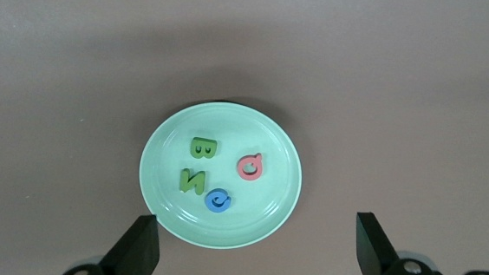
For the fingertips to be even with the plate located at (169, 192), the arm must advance 25.9 cm.
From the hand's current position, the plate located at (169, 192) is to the left.
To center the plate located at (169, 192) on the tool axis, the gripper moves 12.8 cm left and 9.3 cm down.
